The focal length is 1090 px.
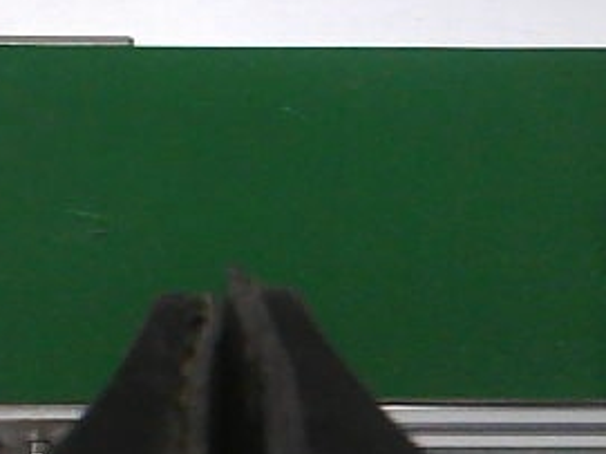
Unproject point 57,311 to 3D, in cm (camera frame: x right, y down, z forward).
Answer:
(-7.1, 2.5, 31.7)

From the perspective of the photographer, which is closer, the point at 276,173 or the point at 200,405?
the point at 200,405

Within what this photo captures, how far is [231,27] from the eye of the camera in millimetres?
514

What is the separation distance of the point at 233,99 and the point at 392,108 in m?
0.056

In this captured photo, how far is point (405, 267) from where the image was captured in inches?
13.39

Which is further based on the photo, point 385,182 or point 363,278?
point 385,182

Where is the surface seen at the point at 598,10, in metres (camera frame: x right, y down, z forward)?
(0.144, -0.107, 0.544)

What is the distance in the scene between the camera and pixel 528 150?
0.379 meters

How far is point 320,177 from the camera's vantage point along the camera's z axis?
36.2 cm

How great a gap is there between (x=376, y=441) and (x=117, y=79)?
314 mm

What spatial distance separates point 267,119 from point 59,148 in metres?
0.072

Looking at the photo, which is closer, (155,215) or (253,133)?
(155,215)

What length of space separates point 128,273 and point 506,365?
0.367ft

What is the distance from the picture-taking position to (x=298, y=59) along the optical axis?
1.312ft

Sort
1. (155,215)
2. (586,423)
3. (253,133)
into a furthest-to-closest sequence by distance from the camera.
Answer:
(253,133), (155,215), (586,423)

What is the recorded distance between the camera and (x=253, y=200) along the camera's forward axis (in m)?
0.353

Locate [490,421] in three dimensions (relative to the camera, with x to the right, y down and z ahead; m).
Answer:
(0.051, 0.053, 0.314)

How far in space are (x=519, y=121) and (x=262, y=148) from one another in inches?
3.59

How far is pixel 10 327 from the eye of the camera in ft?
1.023

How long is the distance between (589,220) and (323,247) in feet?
0.284

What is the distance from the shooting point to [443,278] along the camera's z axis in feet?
1.112

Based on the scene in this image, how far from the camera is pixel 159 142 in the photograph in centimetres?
36.6

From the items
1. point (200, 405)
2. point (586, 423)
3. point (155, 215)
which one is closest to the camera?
point (200, 405)
